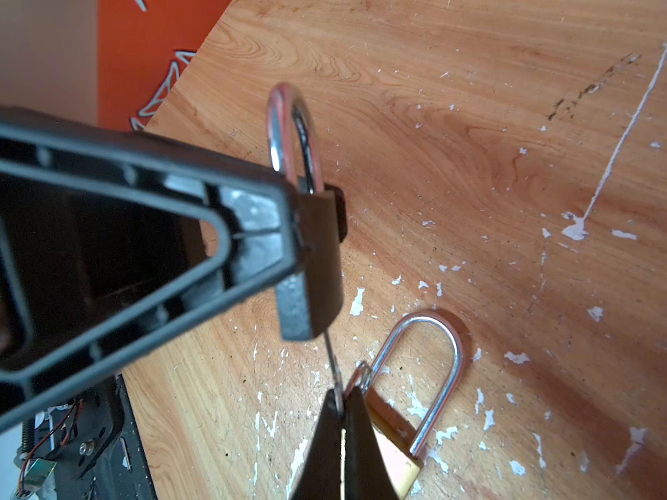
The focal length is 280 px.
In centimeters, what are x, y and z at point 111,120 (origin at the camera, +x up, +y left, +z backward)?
(20.7, 37.6, -48.5)

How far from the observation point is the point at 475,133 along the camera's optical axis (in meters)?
0.20

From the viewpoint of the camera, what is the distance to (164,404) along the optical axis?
273 mm

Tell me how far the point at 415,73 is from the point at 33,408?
28.5 cm

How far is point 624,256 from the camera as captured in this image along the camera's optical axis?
14.4 centimetres

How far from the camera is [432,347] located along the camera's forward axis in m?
0.18

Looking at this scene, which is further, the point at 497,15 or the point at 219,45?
the point at 219,45

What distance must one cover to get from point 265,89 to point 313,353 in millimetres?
294

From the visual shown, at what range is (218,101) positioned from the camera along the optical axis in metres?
0.38

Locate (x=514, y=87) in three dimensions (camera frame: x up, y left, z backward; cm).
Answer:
(11.1, -13.2, -19.5)

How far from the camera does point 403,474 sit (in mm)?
154

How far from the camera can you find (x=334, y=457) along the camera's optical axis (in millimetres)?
67

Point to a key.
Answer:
(330, 355)

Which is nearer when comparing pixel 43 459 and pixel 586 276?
pixel 586 276

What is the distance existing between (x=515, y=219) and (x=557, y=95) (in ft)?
0.28

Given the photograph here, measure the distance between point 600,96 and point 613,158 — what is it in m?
0.04

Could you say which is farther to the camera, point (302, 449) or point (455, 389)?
point (302, 449)

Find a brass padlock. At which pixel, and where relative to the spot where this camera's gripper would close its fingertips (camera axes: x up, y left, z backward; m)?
[395, 450], offset (-0.056, -0.032, -0.062)

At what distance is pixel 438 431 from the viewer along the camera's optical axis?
0.538 feet
